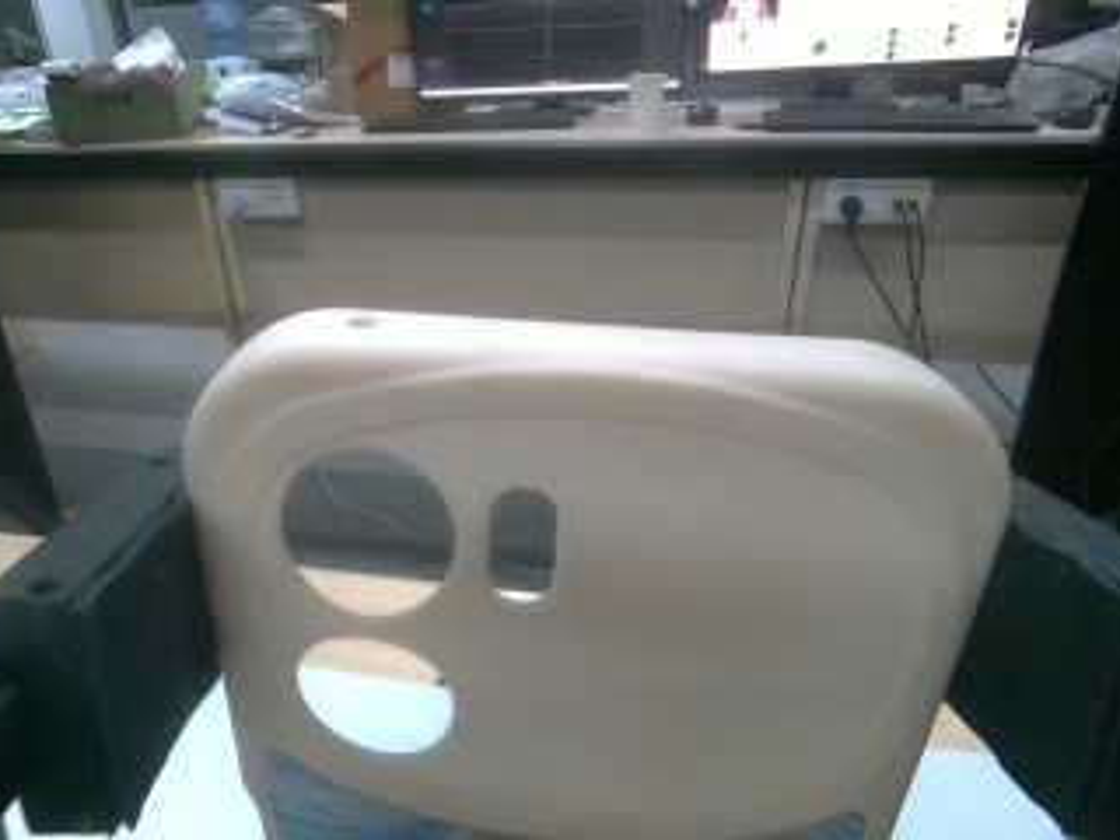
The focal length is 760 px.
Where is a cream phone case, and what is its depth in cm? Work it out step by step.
Position in the image: (726, 579)
Opposite edges: (208, 574), (985, 574)
Size in pixels = 985 - 208 = 777 px
Physical size ~ 7.8 cm
Distance from the camera = focal length * physical size / size in pixels = 760 * 7.8 / 777 = 7.6 cm
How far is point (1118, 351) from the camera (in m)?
1.043
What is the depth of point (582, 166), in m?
1.302
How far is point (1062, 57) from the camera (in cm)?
146.6
